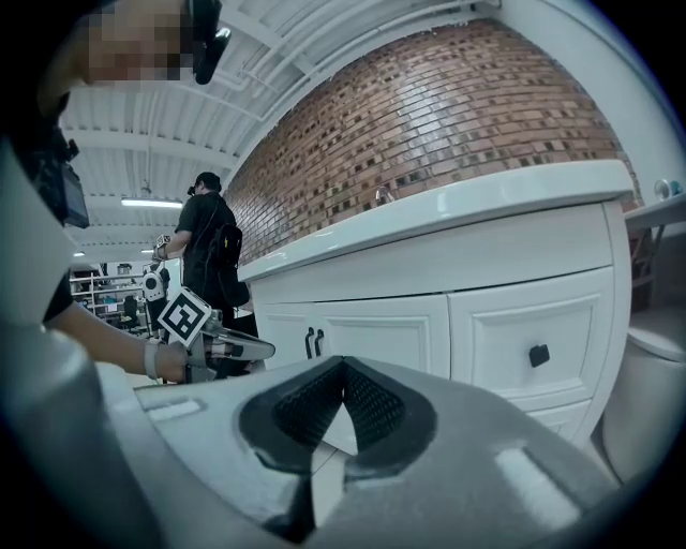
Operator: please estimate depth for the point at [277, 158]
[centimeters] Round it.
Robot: 125 centimeters.
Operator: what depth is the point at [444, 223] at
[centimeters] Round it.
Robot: 19 centimeters.
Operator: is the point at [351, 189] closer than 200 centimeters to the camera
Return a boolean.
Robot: True
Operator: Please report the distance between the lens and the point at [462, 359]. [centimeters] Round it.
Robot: 21 centimeters.
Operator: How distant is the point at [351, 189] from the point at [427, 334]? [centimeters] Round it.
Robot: 84 centimeters.
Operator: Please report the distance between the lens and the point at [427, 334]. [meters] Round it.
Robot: 0.24 meters.
